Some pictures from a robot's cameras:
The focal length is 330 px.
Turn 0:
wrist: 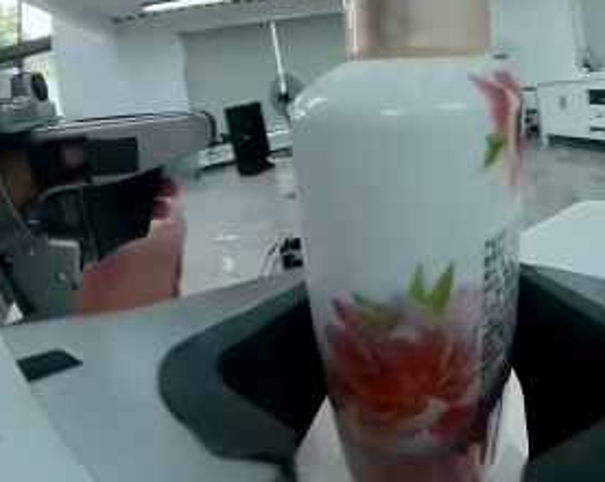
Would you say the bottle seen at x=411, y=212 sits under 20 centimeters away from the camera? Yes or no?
Yes.
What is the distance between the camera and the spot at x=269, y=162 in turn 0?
524 centimeters.
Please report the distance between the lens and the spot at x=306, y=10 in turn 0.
528 centimeters.
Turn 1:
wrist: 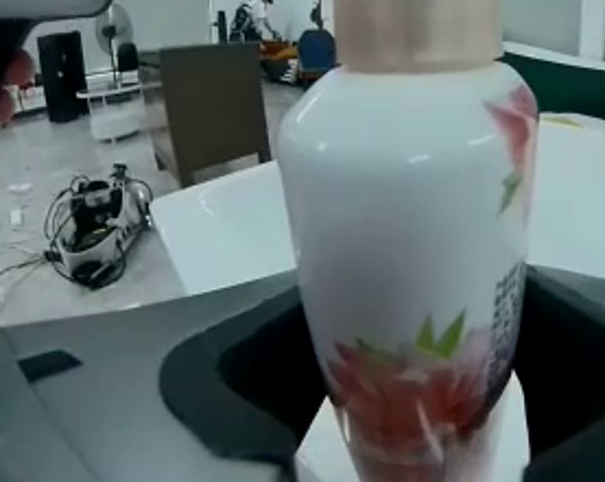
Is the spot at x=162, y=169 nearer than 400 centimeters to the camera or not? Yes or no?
Yes.
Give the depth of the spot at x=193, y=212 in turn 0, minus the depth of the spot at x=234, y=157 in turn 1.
249 centimeters.
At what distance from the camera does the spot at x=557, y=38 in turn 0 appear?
243 centimeters.
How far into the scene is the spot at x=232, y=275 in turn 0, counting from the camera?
255 centimeters.
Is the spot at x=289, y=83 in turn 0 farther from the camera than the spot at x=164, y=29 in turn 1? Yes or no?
Yes.
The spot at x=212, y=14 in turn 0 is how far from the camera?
521 centimeters.
